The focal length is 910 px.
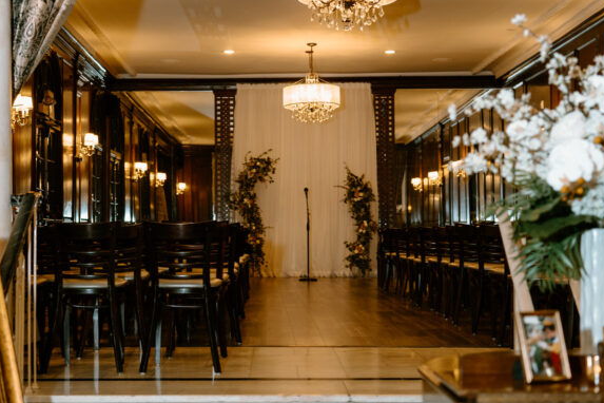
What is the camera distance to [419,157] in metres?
22.4

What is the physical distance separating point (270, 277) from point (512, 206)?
1265 centimetres

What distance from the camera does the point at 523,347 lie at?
7.75ft

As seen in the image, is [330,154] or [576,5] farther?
[330,154]

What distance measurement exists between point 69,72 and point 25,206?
8643mm

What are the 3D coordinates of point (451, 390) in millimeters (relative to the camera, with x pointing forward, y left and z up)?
(2228, -364, -462)

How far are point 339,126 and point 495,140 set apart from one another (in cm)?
1316

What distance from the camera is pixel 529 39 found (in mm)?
12275

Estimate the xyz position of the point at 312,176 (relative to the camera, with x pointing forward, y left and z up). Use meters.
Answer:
(15.54, -0.17, 0.42)

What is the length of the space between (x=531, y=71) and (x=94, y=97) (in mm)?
6320

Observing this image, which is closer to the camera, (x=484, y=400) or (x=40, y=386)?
(x=484, y=400)

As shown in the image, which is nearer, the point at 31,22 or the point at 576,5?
the point at 31,22

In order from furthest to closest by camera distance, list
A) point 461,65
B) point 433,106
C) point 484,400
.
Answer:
point 433,106 → point 461,65 → point 484,400

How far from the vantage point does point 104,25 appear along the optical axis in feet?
36.8

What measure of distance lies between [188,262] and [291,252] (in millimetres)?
9893

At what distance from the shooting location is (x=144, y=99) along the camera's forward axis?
17.6 metres

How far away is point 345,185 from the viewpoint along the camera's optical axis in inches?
609

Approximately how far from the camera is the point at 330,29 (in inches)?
458

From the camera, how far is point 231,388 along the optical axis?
435 cm

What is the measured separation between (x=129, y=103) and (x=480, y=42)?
6511 millimetres

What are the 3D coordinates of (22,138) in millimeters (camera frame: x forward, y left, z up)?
(8875, 2782, 626)

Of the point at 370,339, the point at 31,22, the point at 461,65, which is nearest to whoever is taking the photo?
the point at 31,22

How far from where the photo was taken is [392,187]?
15.3m
